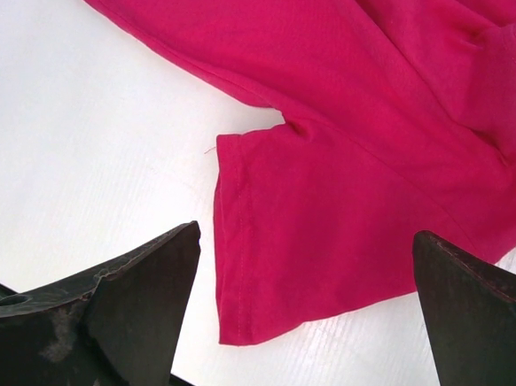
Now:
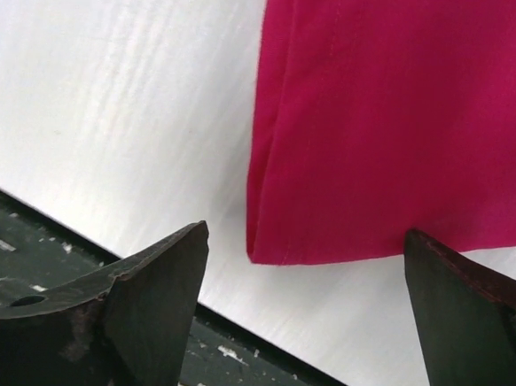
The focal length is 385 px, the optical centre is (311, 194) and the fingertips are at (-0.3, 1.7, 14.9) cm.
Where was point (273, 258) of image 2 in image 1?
[235, 341]
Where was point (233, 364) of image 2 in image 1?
out of view
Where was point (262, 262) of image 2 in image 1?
[225, 343]
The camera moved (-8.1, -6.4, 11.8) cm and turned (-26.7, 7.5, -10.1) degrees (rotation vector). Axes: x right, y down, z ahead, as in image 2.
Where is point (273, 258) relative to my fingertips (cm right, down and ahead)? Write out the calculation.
Same point in image 1: (235, 341)
Lens distortion: small
With the camera's turn undone = (235, 341) rotated by (26.7, -7.5, 10.1) degrees = (177, 138)
Disparity in y = 138 − 258 = -120 px
Pixels from centre = 138 − 194 = -56 px
Depth = (focal length × move down − pixels from centre × move ahead) ÷ disparity = (385 × (-6.4) − (-56) × 11.8) ÷ (-120) = (-2464 − (-660.8)) ÷ (-120) = -1803.2 ÷ (-120) = 15.0 cm
Right of the camera = (x − centre x) × depth ÷ focal length = (273 − 311) × 15.0 ÷ 385 = -1.5 cm
Down from the camera = (y − centre y) × depth ÷ focal length = (258 − 194) × 15.0 ÷ 385 = 2.5 cm
Offset = (right, down, depth) − fingertips = (-1.5, 2.5, 15.0) − (-0.3, 1.7, 14.9) = (-1.2, 0.8, 0.1) cm
Would the fingertips close on that exact spot? yes
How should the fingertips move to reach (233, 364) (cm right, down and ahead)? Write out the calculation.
Same point in image 1: out of view, so can't triangulate
Depth by eye ≈ 18.8 cm
Right of the camera = (x − centre x) × depth ÷ focal length = (233 − 311) × 18.8 ÷ 385 = -3.8 cm
Down from the camera = (y − centre y) × depth ÷ focal length = (364 − 194) × 18.8 ÷ 385 = 8.3 cm
Offset = (right, down, depth) − fingertips = (-3.8, 8.3, 18.8) − (-0.3, 1.7, 14.9) = (-3.5, 6.6, 3.9) cm
Would the fingertips close on that exact spot? no
